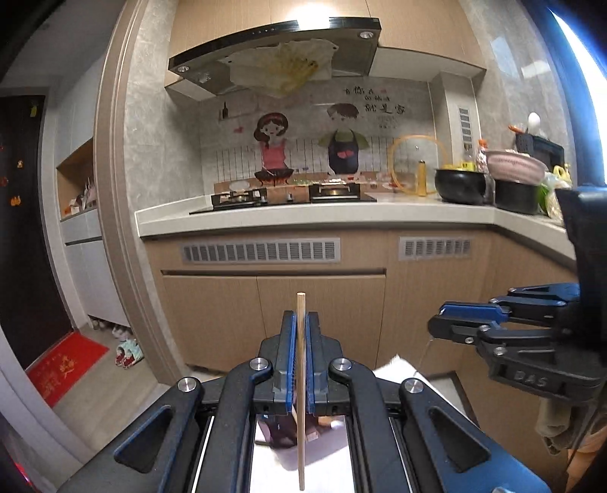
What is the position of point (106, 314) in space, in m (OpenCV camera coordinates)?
(-1.535, 0.444, 1.310)

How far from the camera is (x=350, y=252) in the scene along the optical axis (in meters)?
0.734

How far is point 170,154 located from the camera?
38.20 inches

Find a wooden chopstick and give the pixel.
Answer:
(301, 379)

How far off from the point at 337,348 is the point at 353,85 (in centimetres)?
137.4

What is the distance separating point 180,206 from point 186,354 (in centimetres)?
76.5

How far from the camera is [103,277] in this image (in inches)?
46.10

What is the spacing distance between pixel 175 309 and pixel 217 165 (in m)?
0.864

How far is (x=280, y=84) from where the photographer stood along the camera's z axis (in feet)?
2.999

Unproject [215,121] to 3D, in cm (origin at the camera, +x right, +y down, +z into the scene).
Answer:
(-52.5, -82.7, 117.5)

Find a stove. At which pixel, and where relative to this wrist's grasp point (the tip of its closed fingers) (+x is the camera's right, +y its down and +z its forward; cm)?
[288,197], offset (-5.1, -26.2, 72.8)

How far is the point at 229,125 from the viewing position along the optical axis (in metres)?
1.175

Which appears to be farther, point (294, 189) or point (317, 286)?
point (294, 189)

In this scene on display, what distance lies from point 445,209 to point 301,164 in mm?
824

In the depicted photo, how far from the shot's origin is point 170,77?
0.770 m

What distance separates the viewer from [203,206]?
125.9cm

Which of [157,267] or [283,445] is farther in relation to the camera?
[157,267]

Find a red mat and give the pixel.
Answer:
(64,364)

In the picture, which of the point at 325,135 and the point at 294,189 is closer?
the point at 294,189

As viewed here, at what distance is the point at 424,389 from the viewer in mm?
61
